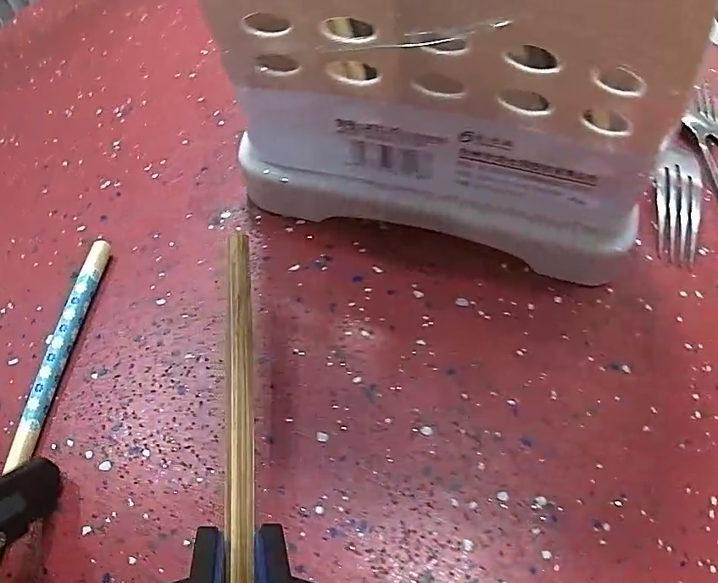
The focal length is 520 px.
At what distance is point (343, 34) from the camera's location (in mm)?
134

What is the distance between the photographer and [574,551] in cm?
13.0

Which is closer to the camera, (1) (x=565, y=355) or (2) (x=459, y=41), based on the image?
(2) (x=459, y=41)

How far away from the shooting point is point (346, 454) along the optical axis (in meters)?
0.147

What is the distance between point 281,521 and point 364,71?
0.432 ft

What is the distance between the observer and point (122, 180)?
0.227 metres

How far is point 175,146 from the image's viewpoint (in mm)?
239

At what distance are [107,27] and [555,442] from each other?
0.426m

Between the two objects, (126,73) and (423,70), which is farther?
(126,73)

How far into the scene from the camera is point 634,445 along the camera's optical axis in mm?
149

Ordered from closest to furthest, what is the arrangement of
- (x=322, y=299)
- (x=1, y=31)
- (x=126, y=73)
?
(x=322, y=299)
(x=126, y=73)
(x=1, y=31)

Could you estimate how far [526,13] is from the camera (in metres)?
0.112

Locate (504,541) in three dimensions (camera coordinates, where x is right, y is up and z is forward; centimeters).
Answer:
(4.4, -6.7, 13.2)

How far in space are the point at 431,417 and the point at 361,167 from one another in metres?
0.084

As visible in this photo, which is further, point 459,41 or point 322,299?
point 322,299

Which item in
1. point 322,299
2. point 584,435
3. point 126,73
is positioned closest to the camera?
point 584,435

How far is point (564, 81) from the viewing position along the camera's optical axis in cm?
12.6

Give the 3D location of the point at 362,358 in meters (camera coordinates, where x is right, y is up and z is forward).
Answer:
(0.001, -0.021, 0.166)

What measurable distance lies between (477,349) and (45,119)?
0.935ft

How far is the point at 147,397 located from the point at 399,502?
0.088 m

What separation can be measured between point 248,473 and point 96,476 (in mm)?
58

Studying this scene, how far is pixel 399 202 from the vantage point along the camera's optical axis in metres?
0.180

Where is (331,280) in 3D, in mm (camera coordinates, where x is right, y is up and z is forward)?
(-9, 4, 185)
